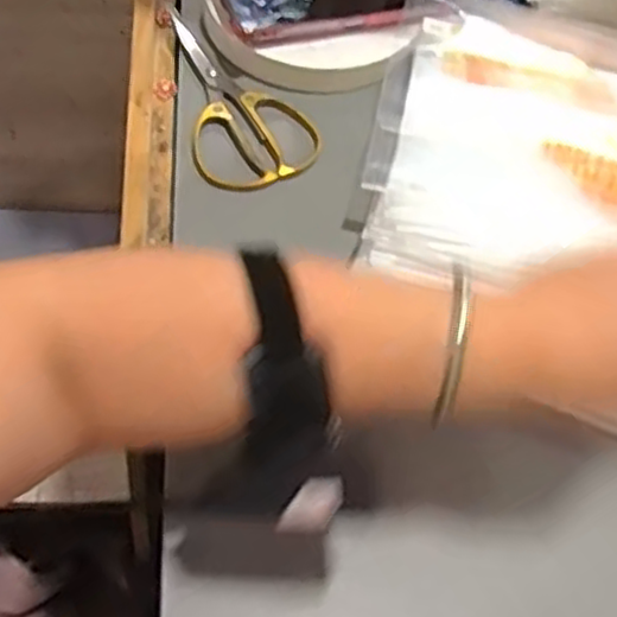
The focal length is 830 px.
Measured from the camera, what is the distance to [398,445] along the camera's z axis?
0.459 meters

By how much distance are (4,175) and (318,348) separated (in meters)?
0.642

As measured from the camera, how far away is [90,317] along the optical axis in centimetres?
32.4

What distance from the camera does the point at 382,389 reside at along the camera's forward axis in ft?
1.158

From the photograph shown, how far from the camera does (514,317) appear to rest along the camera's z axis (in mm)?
360

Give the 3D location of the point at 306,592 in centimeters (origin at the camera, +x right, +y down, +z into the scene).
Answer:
(-0.4, 13.0, 43.5)

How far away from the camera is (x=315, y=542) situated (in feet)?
1.440

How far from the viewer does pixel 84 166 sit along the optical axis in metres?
0.866

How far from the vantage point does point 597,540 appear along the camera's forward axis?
46.5 centimetres

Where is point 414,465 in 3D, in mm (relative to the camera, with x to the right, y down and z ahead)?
(50, 75, 458)

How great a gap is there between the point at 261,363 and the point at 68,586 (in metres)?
0.719

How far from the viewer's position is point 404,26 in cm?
59.3

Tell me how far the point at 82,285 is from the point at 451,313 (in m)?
0.150

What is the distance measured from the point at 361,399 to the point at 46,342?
0.127m

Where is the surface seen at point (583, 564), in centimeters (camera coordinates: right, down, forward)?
(12.8, 11.7, 45.8)

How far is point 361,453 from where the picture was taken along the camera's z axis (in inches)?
17.73
